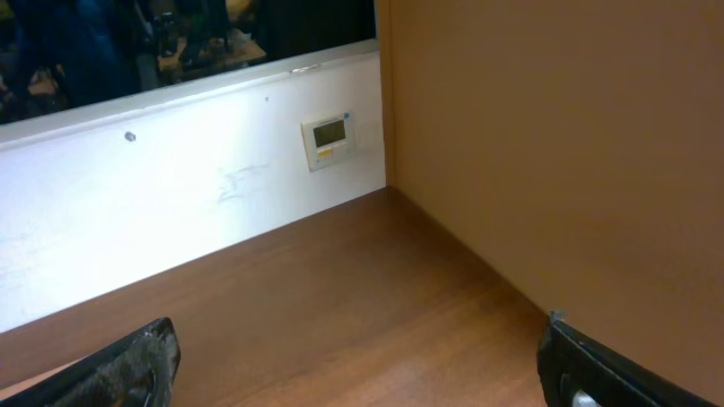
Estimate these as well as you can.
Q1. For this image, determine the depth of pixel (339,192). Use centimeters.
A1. 101 centimeters

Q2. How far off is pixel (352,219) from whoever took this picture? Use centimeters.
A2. 97 centimeters

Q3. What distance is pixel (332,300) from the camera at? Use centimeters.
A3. 76 centimeters

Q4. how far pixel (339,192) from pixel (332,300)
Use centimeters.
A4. 34 centimeters

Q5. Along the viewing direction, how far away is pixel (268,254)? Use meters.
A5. 0.89 meters

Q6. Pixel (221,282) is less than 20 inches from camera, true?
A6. no

